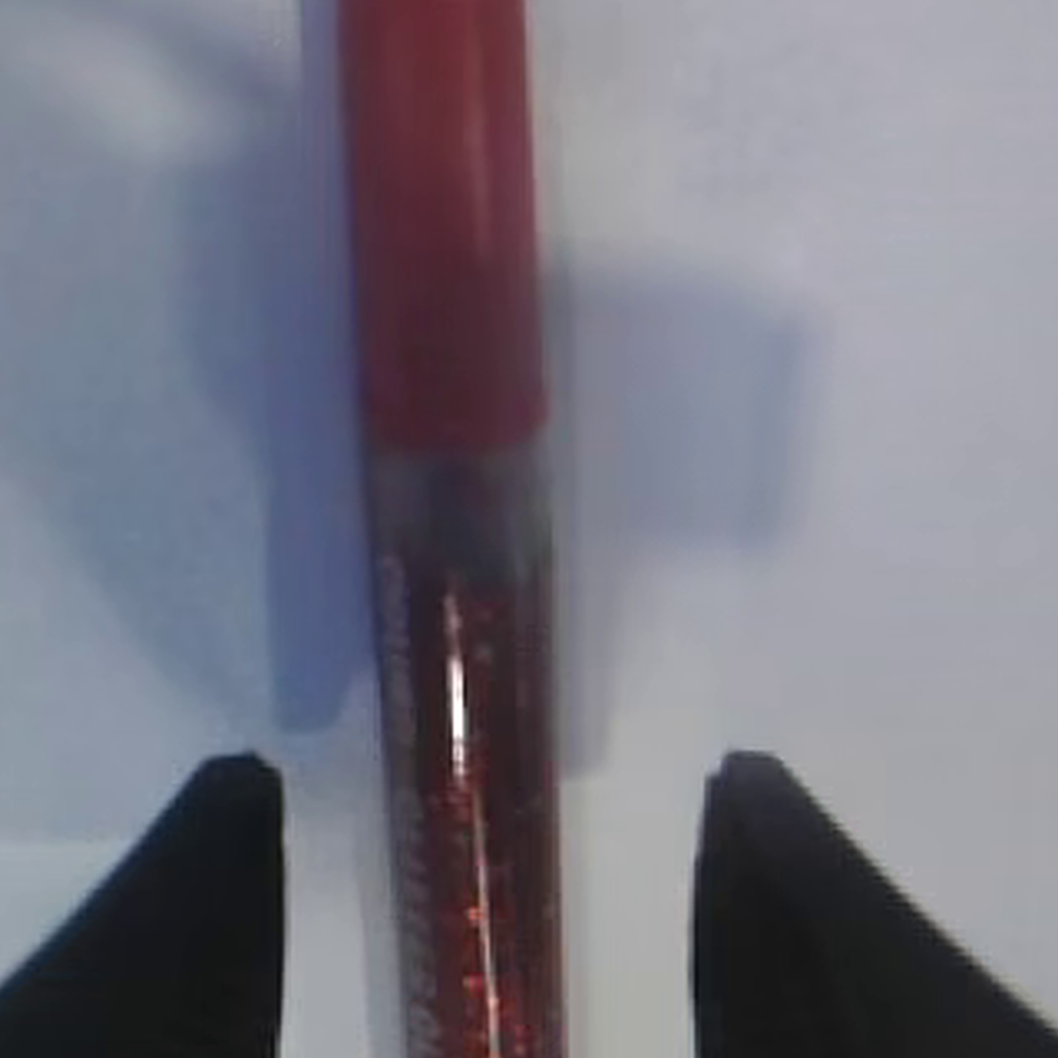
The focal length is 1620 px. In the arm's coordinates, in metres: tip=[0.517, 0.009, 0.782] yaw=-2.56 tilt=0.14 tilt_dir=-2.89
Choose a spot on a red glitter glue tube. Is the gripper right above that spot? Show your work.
Red glitter glue tube: pixel (464, 695)
Spot straight below the gripper: (484, 828)
Error right in the image ≈ -0.001 m
Error up in the image ≈ 0.011 m
Image right, in the arm's axes = (cos(yaw), sin(yaw)) = (cos(-2.56), sin(-2.56)) = (-0.836, -0.549)
Image up, in the arm's axes = (-sin(yaw), cos(yaw)) = (0.549, -0.836)
Move = error right · image right + error up · image up = -0.001 · (-0.836, -0.549) + 0.011 · (0.549, -0.836) = (0.007, -0.009) m
Target = tip + move = (0.517, 0.009) + (0.007, -0.009) = (0.524, 0.000) m
Distance to move = √(0.007² + (-0.009)²) = 0.011 m
Lined up (within 0.02 m)? 0.011 < 0.02, so yes
